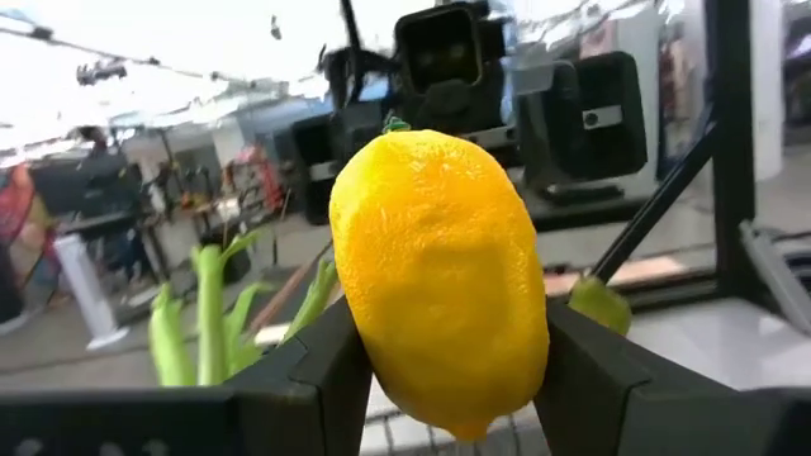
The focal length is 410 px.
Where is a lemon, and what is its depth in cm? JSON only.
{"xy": [436, 298], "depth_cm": 7.6}
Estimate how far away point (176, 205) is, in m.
3.91
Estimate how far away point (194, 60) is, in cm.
367.9
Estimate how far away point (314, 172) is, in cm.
23.2
